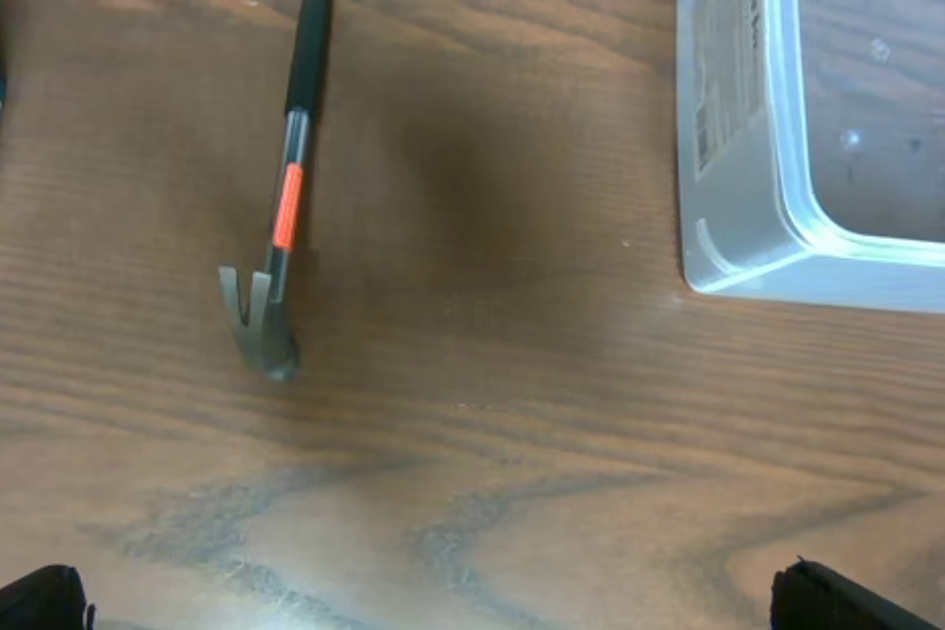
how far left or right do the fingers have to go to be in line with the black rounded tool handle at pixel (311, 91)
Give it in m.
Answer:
Left 0.055 meters
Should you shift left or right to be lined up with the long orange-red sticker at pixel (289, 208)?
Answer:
Left
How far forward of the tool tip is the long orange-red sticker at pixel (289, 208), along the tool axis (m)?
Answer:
0.174 meters
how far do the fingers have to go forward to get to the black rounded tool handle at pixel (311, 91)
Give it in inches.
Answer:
8.5 inches
